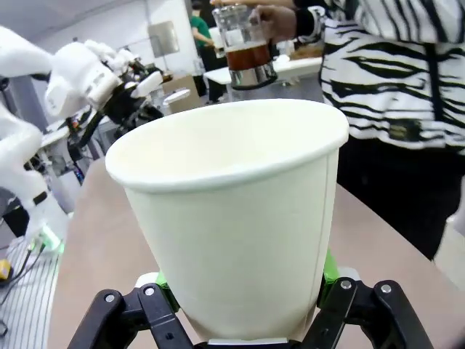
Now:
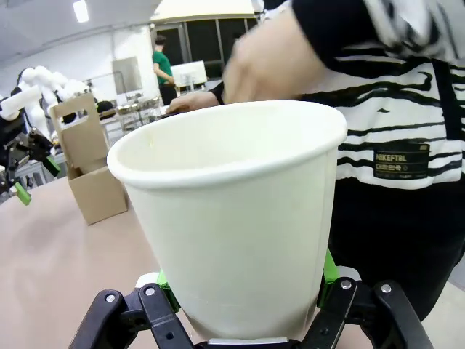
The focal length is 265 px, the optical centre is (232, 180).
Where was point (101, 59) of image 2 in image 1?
[136, 25]
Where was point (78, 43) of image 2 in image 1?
[111, 12]
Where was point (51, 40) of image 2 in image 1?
[84, 11]
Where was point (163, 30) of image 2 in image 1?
out of view
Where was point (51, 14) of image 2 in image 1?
out of view
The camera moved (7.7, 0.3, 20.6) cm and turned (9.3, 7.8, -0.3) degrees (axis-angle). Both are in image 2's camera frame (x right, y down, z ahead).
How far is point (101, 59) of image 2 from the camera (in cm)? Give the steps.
Match in image 1: (136, 25)
Lens distortion: too large to triangulate
Depth by eye ≈ 488.9 cm
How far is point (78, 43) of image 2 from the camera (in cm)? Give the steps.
Match in image 1: (111, 12)
Lens distortion: too large to triangulate
Depth by eye ≈ 452.8 cm
